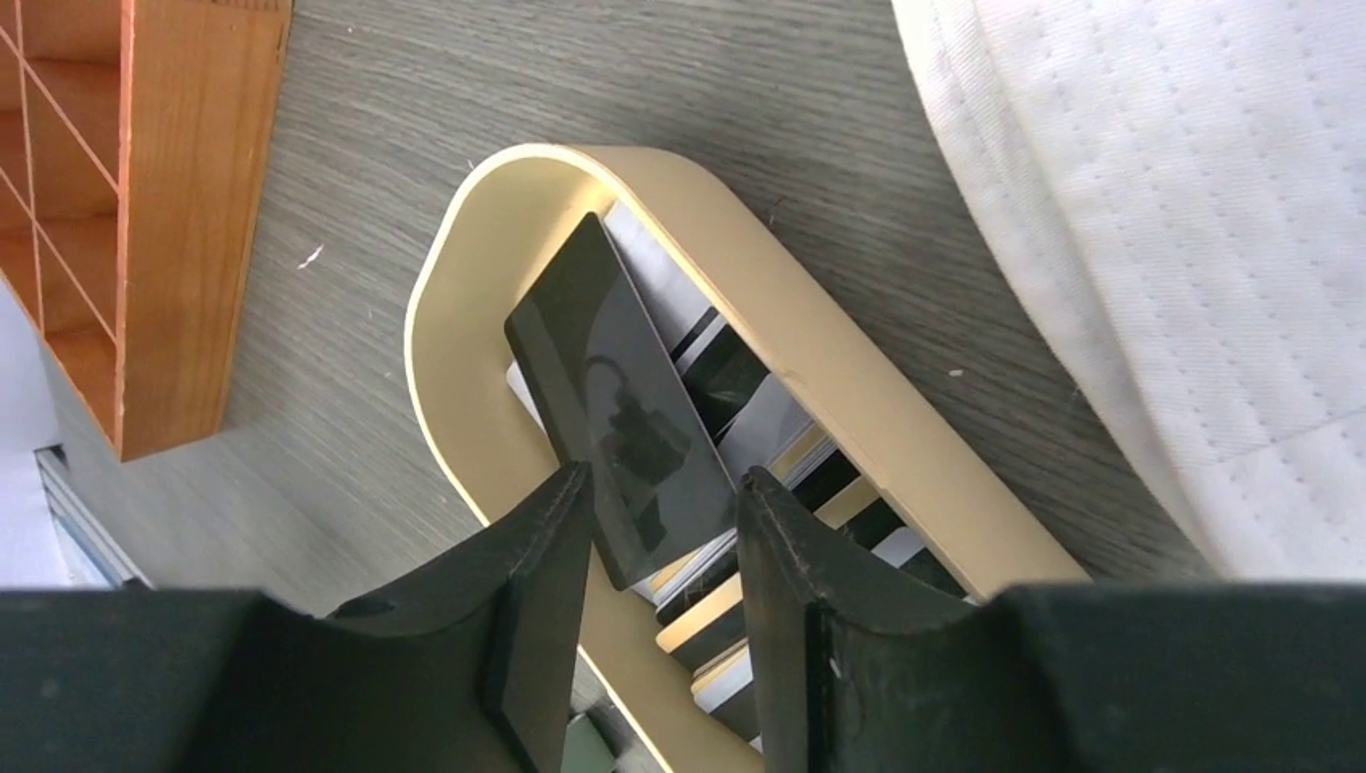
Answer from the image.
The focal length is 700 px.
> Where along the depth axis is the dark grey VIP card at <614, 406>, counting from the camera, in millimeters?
172 mm
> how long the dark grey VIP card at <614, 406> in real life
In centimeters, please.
8.0 cm
